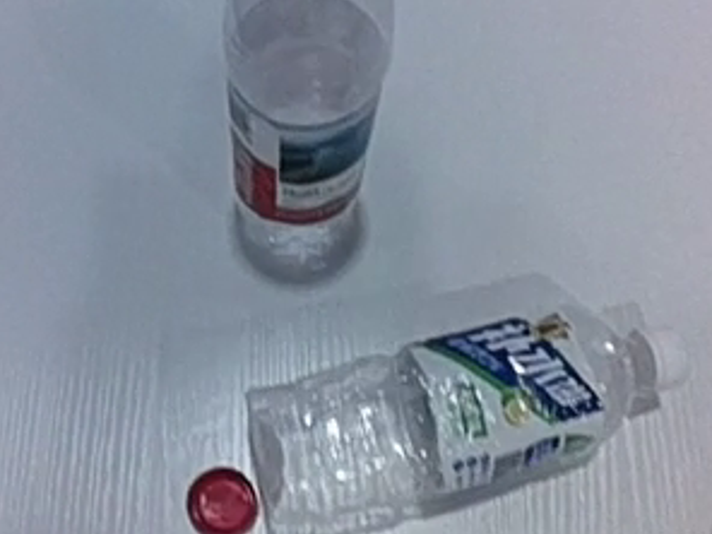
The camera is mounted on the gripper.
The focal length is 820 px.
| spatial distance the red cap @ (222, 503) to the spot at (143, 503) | 0.037 m. |
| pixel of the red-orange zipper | Not in view. |
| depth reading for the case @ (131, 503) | No case visible. |
